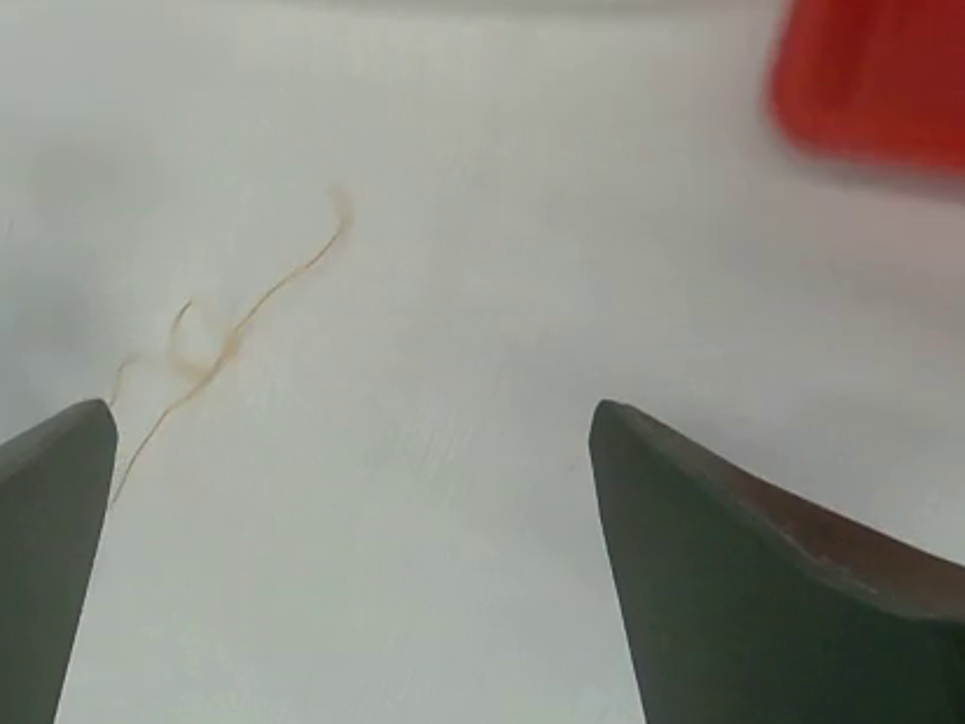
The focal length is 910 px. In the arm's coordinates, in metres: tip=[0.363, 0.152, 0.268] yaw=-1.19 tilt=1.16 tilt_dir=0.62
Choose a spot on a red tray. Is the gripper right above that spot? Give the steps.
Red tray: at (940, 47)
Going straight down, the gripper lands at: (645, 487)
Gap right in the image ≈ 0.119 m
Gap up in the image ≈ 0.158 m
Image right, in the arm's axes = (cos(yaw), sin(yaw)) = (cos(-1.19), sin(-1.19)) = (0.372, -0.928)
Image up, in the arm's axes = (-sin(yaw), cos(yaw)) = (0.928, 0.372)
Move = gap right × image right + gap up × image up = 0.119 × (0.372, -0.928) + 0.158 × (0.928, 0.372) = (0.191, -0.052) m
Goal = tip + move = (0.363, 0.152) + (0.191, -0.052) = (0.554, 0.100) m
Length of the move = √(0.191² + (-0.052)²) = 0.198 m
Lined up (within 0.02 m)? 0.198 ≥ 0.02, so no
